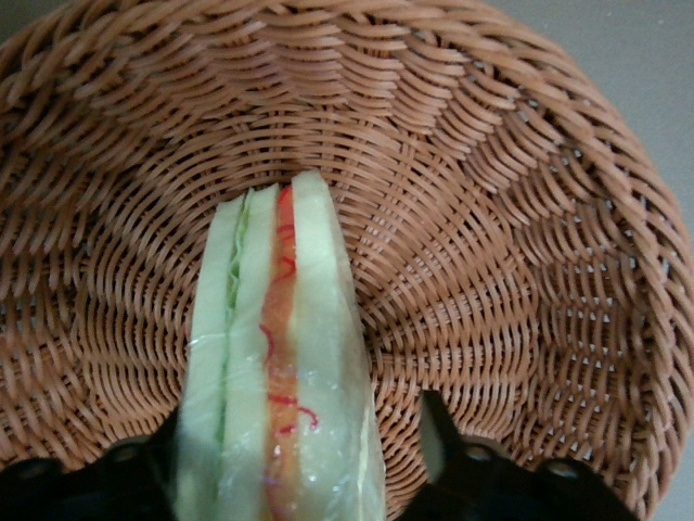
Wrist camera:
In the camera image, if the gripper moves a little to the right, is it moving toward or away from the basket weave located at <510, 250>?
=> toward
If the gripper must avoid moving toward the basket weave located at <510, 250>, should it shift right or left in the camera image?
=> left
